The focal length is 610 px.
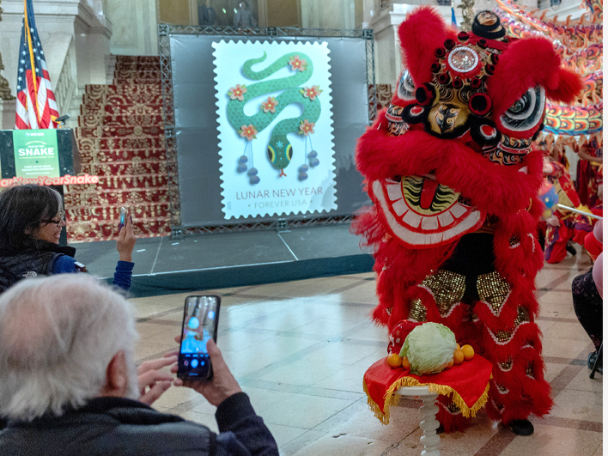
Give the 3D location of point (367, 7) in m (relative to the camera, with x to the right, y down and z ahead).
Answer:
(1.08, -3.79, 10.44)

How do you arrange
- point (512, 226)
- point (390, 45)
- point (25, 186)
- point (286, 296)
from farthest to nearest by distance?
point (390, 45)
point (286, 296)
point (512, 226)
point (25, 186)

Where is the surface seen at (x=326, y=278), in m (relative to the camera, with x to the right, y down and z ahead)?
(0.22, 0.50, 5.98)

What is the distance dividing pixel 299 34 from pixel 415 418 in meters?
6.35

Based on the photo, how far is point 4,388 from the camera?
0.96m

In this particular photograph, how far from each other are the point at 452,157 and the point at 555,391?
1.52m

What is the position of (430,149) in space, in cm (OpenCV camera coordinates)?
(46, -28, 220)

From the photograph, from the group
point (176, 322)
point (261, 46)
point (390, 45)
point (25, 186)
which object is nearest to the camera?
point (25, 186)

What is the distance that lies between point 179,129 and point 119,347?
6.96m

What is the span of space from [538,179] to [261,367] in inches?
73.5

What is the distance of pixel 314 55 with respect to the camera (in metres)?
8.14

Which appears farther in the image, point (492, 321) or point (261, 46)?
point (261, 46)

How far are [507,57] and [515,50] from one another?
1.5 inches

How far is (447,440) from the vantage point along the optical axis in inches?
98.2

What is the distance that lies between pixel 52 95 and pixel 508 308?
4737 mm

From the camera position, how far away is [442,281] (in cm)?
243

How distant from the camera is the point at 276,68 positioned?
313 inches

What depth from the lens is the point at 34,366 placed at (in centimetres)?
94

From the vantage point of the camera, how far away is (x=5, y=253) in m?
1.73

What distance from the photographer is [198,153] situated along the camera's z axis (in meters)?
7.74

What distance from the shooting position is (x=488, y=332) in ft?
7.92

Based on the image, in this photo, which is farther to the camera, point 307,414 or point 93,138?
point 93,138

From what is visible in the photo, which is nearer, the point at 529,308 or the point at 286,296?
the point at 529,308
